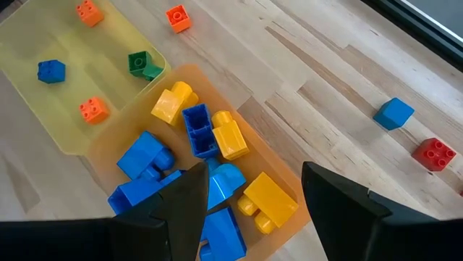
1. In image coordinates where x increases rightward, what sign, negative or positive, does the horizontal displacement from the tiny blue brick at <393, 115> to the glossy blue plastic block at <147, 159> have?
Negative.
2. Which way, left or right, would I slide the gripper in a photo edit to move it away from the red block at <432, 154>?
Left.
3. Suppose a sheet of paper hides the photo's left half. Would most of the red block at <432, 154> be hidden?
No.
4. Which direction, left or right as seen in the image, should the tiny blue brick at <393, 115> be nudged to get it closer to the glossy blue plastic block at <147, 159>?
Left.
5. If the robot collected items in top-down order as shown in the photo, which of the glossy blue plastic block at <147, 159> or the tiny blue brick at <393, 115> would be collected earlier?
The tiny blue brick.
